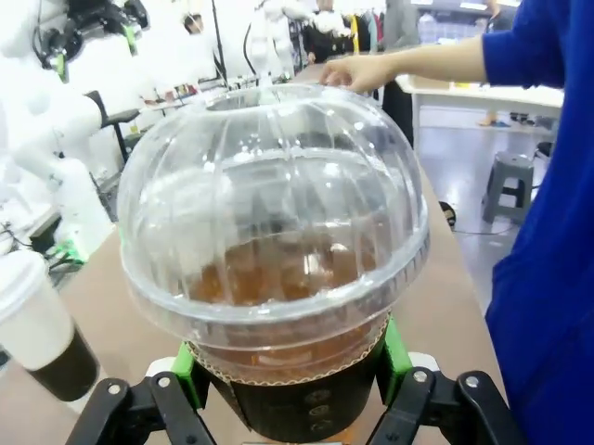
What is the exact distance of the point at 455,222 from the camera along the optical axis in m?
1.989

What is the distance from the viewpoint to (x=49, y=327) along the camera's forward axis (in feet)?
0.714

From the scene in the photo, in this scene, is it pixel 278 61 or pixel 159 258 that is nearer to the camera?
pixel 159 258

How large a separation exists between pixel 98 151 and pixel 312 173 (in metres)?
3.563

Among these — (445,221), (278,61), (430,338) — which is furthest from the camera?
(278,61)

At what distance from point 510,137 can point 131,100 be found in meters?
4.241

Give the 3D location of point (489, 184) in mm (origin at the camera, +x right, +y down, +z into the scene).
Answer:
(1243, -304, 1926)

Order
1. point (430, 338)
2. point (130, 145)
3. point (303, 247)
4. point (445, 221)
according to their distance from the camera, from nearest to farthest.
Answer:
point (303, 247) < point (430, 338) < point (445, 221) < point (130, 145)

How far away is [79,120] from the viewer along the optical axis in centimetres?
63.5

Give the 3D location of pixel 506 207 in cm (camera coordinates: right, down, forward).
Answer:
(135.1, -15.9, 189.1)

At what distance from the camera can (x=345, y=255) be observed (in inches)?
3.27

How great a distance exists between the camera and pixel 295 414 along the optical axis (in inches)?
4.03

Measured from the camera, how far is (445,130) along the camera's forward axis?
11.949 ft

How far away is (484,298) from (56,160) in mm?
1746

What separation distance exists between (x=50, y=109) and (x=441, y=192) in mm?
2407

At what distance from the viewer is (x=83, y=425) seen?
71 mm

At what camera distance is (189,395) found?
0.339 feet

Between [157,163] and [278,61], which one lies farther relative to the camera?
[278,61]

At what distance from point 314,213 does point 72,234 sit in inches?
33.39

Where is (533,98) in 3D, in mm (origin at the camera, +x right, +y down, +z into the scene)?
(1252, -708, 1378)

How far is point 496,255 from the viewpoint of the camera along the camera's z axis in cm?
168.4

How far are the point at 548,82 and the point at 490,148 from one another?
10.572 ft

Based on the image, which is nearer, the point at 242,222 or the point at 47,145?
the point at 242,222
